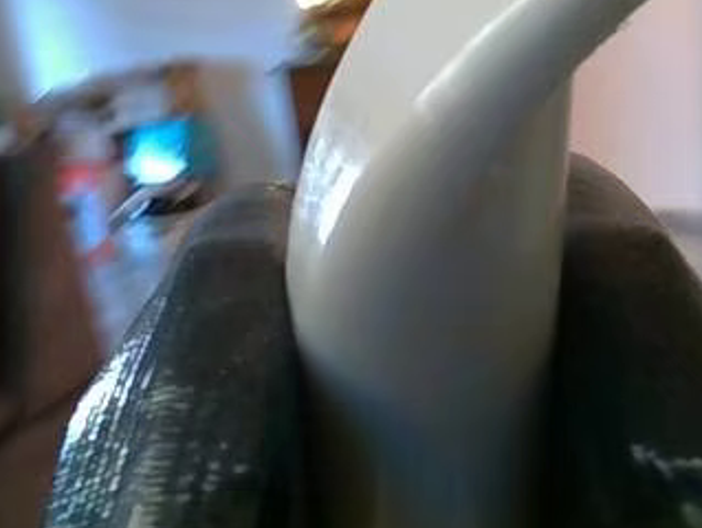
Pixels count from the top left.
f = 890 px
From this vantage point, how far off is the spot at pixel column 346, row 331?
Its depth is about 62 mm.
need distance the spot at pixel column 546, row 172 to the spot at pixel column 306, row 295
The distance is about 18 mm.
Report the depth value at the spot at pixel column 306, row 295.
Depth: 63 mm.
